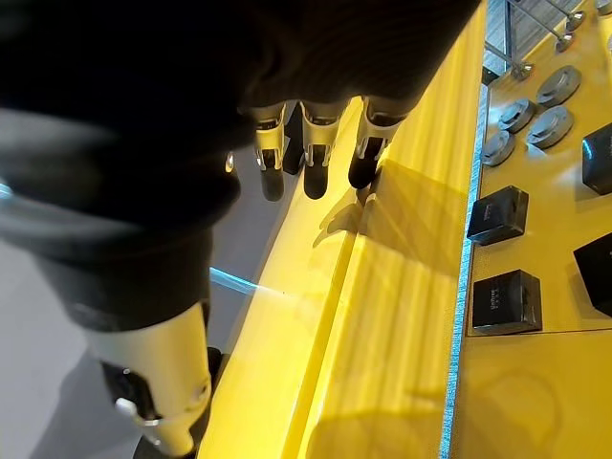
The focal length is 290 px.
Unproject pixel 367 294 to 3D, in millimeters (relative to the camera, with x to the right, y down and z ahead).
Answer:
(26, 20, 108)

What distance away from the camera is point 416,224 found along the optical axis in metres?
0.118

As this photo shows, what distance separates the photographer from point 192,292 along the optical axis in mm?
71

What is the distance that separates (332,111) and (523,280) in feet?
1.640

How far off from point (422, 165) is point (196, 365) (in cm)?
11.6

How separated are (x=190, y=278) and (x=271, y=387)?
0.327ft

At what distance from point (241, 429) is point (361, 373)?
0.115 metres

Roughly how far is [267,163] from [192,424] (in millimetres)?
105

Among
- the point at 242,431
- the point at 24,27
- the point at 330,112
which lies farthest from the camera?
the point at 242,431

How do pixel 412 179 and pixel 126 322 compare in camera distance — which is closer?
pixel 126 322

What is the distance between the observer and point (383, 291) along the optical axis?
0.109m

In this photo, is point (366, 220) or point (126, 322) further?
point (366, 220)

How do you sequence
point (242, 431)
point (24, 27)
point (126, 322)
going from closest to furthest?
point (24, 27)
point (126, 322)
point (242, 431)

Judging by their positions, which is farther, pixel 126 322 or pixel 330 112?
pixel 330 112

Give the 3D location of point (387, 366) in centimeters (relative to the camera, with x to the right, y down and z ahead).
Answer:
(3.2, 4.5, 10.2)

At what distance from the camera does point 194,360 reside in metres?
0.085

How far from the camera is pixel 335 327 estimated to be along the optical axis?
106 millimetres

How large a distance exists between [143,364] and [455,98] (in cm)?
17.3

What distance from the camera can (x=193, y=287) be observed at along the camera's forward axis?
2.78 inches

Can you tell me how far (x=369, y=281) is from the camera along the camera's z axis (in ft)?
0.359

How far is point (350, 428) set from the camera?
0.314 feet

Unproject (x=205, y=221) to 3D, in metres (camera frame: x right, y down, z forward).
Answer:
(-0.020, -0.004, 0.061)

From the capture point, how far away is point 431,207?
0.122m
